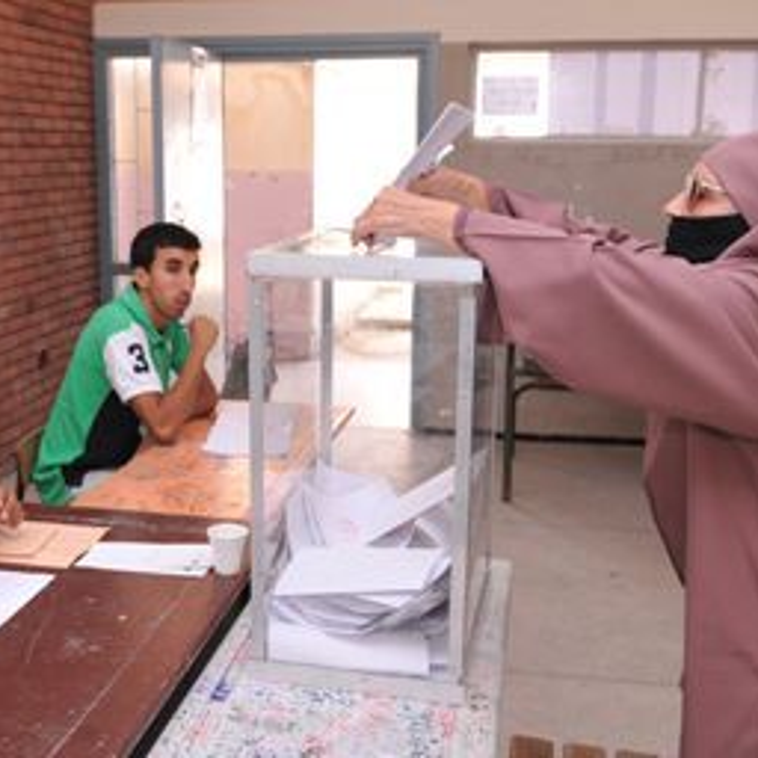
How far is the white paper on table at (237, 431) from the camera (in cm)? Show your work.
Opposite edges: (210, 429), (293, 433)
Actual size ≈ 23.3 cm
Size in the image = √((293 - 210)² + (433 - 429)²) = 83 px
Focal length ≈ 1160 px
Distance from the camera = focal length × actual size / size in the image = 1160 × 23.3 / 83 = 325.6 cm
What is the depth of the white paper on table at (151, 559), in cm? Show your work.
Opposite edges: (80, 558), (212, 561)
Actual size ≈ 23.8 cm
Size in the image = √((212 - 80)² + (561 - 558)²) = 132 px
Distance from the camera = focal length × actual size / size in the image = 1160 × 23.8 / 132 = 209.2 cm
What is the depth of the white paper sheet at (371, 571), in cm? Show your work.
Opposite edges: (283, 571), (447, 567)
Actual size ≈ 23.6 cm
Size in the image = √((447 - 283)² + (571 - 567)²) = 164 px
Distance from the camera = focal length × actual size / size in the image = 1160 × 23.6 / 164 = 166.9 cm
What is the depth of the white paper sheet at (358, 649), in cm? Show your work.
Opposite edges: (267, 641), (430, 654)
Actual size ≈ 23.2 cm
Size in the image = √((430 - 267)² + (654 - 641)²) = 164 px
Distance from the camera = focal length × actual size / size in the image = 1160 × 23.2 / 164 = 164.1 cm
